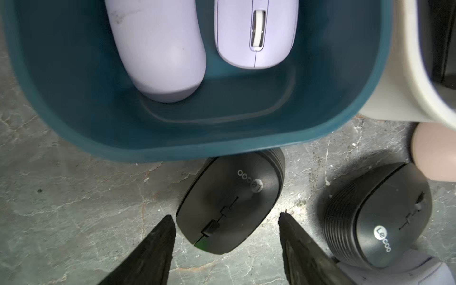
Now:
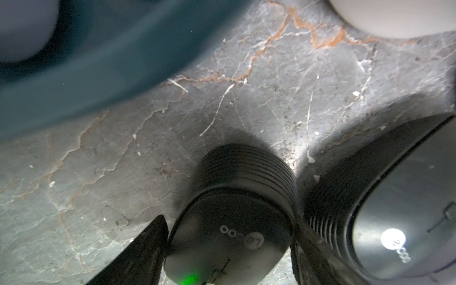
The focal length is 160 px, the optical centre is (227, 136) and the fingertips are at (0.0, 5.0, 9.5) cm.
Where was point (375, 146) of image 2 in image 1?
[365, 176]
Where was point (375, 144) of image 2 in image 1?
[365, 176]
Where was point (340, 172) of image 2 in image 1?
[346, 190]
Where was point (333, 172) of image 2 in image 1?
[341, 191]
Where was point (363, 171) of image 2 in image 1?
[360, 189]
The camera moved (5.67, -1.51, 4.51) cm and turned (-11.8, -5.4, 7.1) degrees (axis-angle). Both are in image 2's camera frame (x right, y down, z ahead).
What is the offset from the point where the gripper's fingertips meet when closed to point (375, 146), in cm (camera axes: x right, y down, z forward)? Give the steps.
Same point in image 1: (365, 176)
Lens distortion: small, but non-square pixels can throw off triangulation
Estimated depth ≈ 8.2 cm
Right of the camera = (x − centre x) × depth / focal length = (375 − 227) × 8.2 / 160 = 7.6 cm
Down from the camera = (y − centre y) × depth / focal length = (146 − 136) × 8.2 / 160 = 0.5 cm
Offset = (right, down, depth) − fingertips = (7.6, 0.5, 8.2) − (0.0, 5.0, 9.5) = (7.6, -4.5, -1.3) cm
Between the fingers? no
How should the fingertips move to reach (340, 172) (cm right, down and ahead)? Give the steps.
Same point in image 1: (346, 190)
Lens distortion: small
Corrected for the turn = (346, 190) rotated by (11.8, 5.4, -7.1) degrees = (370, 142)
Parallax in x = 370 − 340 = 30 px
Pixels from centre = 370 − 227 = 143 px
Depth = (focal length × move right − pixels from centre × move ahead) / parallax = (160 × 5.67 − 143 × 4.51) / 30 = (907.2 − 644.93) / 30 = 262.27 / 30 = 8.7 cm
Right of the camera ≈ 6.2 cm
Down from the camera ≈ 1.8 cm
Offset = (right, down, depth) − fingertips = (6.2, 1.8, 8.7) − (0.0, 5.0, 9.5) = (6.2, -3.2, -0.8) cm
Between the fingers? no
